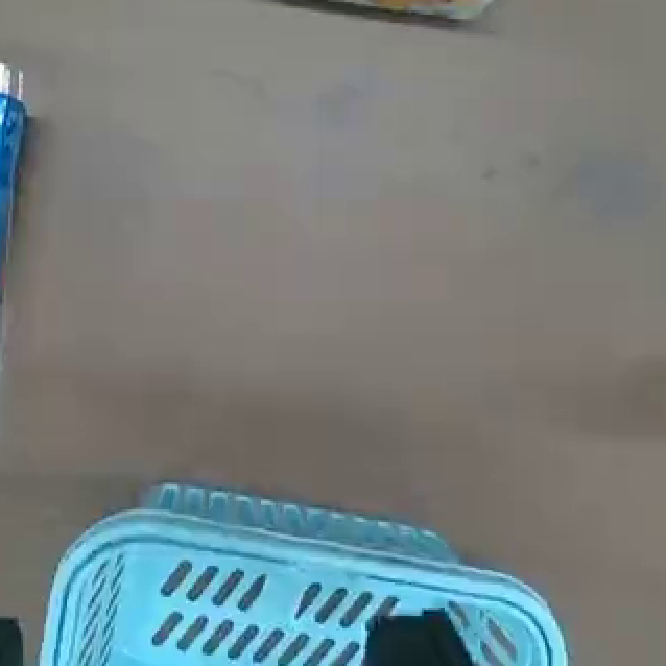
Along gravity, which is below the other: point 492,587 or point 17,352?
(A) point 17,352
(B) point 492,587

A

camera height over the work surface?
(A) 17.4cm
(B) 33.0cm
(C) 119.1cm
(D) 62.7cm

D

